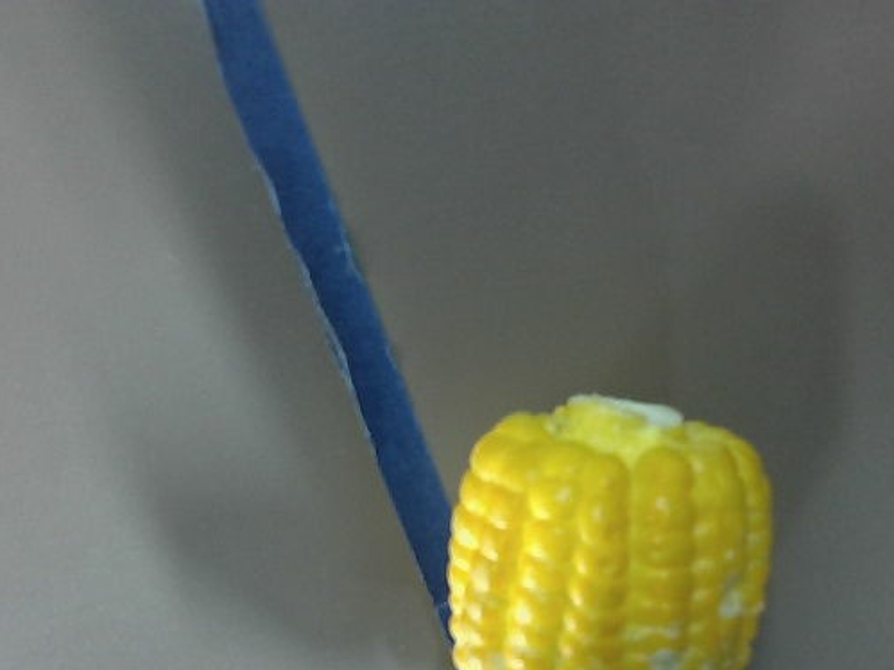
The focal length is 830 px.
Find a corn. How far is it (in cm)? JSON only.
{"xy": [610, 547], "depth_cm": 12.1}
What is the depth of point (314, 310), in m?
0.157
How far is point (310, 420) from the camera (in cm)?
16.2
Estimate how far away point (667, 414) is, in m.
0.134
